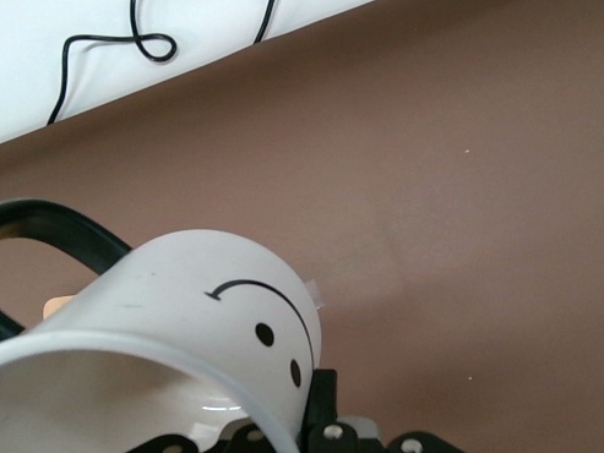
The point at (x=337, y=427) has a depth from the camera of 120 millimetres.
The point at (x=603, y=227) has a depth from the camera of 428 millimetres.
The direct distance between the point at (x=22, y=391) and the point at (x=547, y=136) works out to 466 millimetres.
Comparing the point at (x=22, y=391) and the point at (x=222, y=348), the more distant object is the point at (x=22, y=391).
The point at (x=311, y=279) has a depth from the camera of 479 millimetres.
